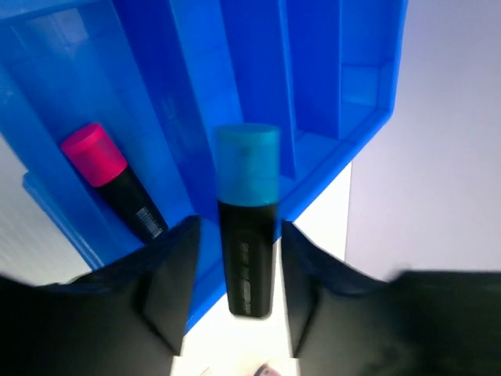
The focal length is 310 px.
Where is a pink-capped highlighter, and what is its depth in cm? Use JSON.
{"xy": [89, 148], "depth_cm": 17.9}
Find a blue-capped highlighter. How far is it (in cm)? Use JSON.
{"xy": [247, 160], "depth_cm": 12.6}
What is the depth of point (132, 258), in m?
0.09
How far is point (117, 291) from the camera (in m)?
0.07
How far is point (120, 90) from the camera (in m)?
0.20
